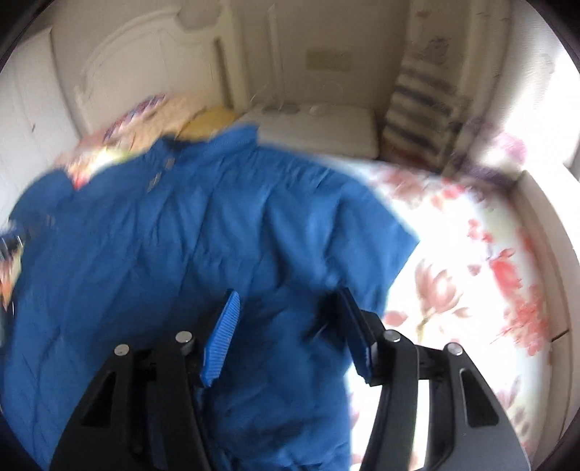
Q1. Say the depth of the point at (x=243, y=242).
(a) 14.5 cm
(b) 28.5 cm
(c) 10.3 cm
(d) 20.3 cm
A1. a

Q2. Need depth of the point at (x=305, y=277) from the camera.
(a) 24.2 cm
(b) 12.2 cm
A2. b

Q3. Estimate the camera's range to the point at (x=239, y=221).
(a) 24.0 cm
(b) 15.5 cm
A3. b

Q4. What depth does the camera see the point at (x=233, y=92) at?
(a) 169.2 cm
(b) 85.0 cm
(c) 336.8 cm
A4. b

Q5. What's the range from the camera to the point at (x=253, y=319)?
(a) 11.0 cm
(b) 18.6 cm
A5. a

Q6. Could you check if the point at (x=370, y=294) is closer to the camera than 22 cm?
(a) No
(b) Yes
A6. b

